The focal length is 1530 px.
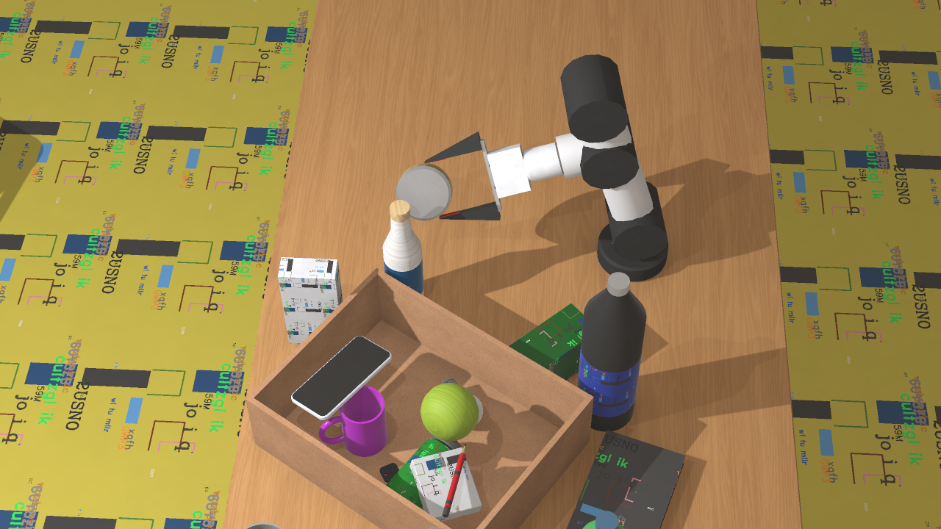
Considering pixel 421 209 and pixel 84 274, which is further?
pixel 84 274

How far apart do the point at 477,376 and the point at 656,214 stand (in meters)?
0.380

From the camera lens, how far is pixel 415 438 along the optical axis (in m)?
2.296

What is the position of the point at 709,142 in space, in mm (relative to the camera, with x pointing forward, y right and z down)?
(2677, 416, -212)

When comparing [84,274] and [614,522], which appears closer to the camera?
[614,522]

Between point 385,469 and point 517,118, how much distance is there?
2.471ft

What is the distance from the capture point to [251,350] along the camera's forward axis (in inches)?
131.06

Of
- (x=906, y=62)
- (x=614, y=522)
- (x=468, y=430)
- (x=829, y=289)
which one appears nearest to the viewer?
(x=614, y=522)

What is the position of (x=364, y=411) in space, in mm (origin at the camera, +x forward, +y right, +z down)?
(2296, -159, 221)

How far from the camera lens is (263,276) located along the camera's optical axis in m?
3.458

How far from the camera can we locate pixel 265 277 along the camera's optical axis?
136.08 inches

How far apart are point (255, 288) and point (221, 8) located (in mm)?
948

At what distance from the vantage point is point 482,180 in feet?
8.612

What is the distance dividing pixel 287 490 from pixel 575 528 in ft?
1.390

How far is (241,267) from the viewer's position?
11.403ft

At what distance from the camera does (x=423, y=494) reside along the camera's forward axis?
215.2cm

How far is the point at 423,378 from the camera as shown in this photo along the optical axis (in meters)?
2.364
